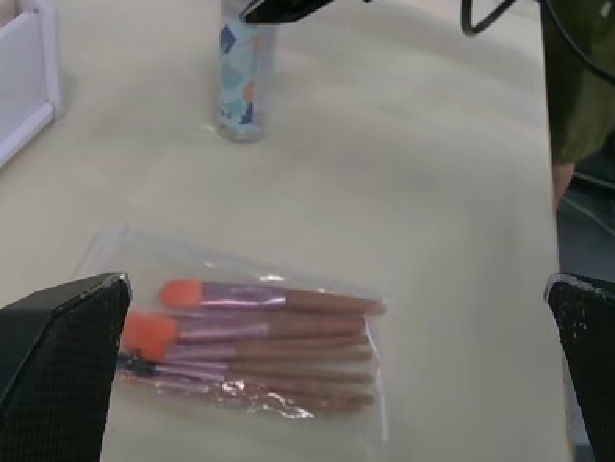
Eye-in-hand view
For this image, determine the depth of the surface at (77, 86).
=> About 0.397 meters.
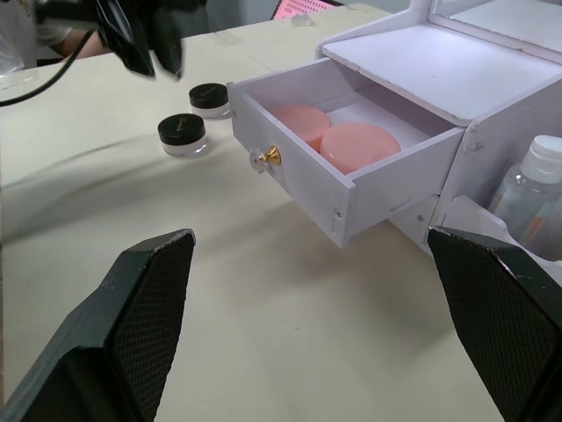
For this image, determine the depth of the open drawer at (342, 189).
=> About 0.173 meters.
